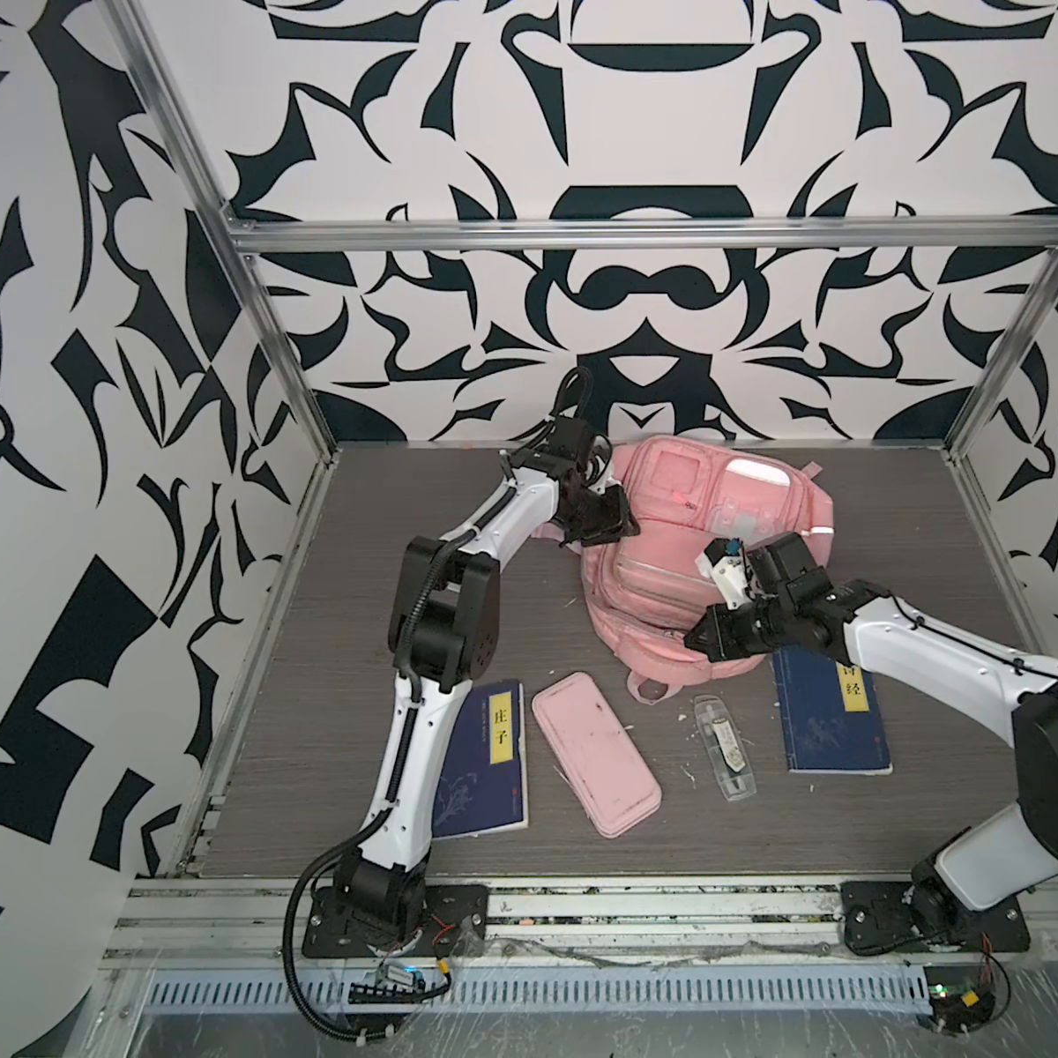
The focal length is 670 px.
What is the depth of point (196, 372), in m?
0.907
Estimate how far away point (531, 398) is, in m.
1.196
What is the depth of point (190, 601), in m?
0.893
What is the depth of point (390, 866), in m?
0.652
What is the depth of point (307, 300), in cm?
104.5
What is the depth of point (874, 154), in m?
0.891
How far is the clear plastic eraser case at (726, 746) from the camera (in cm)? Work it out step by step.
Opposite edges: (708, 694), (743, 799)
Real span ≈ 13.8 cm
Span in pixels = √((743 − 708)² + (799 − 694)²) = 111 px
Depth = focal length × real span ÷ span in pixels = 670 × 13.8 ÷ 111 = 83.3 cm
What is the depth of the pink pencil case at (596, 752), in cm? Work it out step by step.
Opposite edges: (554, 681), (637, 823)
Real span ≈ 20.7 cm
Span in pixels = √((637 − 554)² + (823 − 681)²) = 164 px
Depth = focal length × real span ÷ span in pixels = 670 × 20.7 ÷ 164 = 84.6 cm
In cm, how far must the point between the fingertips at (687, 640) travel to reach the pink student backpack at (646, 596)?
11.9
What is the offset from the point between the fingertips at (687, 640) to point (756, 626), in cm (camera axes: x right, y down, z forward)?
6.6, -3.8, -11.8
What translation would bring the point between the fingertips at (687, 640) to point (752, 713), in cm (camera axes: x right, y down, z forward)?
9.3, 10.7, 3.6
